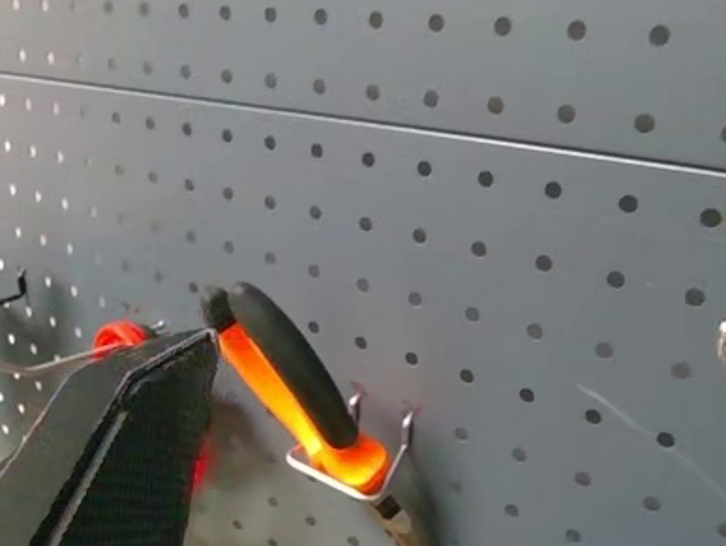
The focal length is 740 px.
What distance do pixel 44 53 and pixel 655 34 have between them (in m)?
0.292

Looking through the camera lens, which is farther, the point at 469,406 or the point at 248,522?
the point at 248,522

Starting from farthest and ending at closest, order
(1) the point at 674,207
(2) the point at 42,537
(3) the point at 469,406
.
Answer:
(3) the point at 469,406
(1) the point at 674,207
(2) the point at 42,537

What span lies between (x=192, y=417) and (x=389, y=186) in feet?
0.596

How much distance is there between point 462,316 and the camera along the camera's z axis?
0.845 feet

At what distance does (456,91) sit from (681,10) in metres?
0.072

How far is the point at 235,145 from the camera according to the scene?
30.6 centimetres

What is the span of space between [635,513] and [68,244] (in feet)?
1.010

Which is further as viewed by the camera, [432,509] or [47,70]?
[47,70]

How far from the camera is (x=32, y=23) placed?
36.9cm

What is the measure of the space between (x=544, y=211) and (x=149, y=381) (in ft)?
0.568

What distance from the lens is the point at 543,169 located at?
227 millimetres

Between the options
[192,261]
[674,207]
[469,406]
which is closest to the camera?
[674,207]

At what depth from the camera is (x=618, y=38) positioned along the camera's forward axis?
0.206 m

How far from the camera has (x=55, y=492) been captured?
0.210 ft

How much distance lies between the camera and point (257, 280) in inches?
12.41

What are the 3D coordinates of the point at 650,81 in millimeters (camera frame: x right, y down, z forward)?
(80, -53, 203)

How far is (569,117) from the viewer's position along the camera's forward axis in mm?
221

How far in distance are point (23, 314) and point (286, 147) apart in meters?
0.241

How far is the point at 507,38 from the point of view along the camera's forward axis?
0.740ft

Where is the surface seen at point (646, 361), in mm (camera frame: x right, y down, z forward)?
(87, 27, 221)

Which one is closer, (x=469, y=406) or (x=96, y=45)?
(x=469, y=406)

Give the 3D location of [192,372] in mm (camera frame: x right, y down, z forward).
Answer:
(-21, 12, 93)
